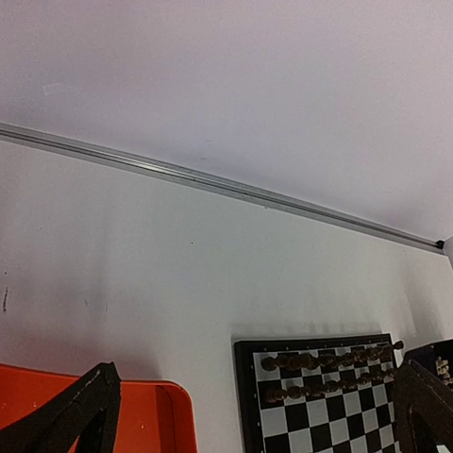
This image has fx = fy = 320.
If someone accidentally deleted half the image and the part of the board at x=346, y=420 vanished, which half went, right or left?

Right

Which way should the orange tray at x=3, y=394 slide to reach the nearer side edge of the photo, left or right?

Left

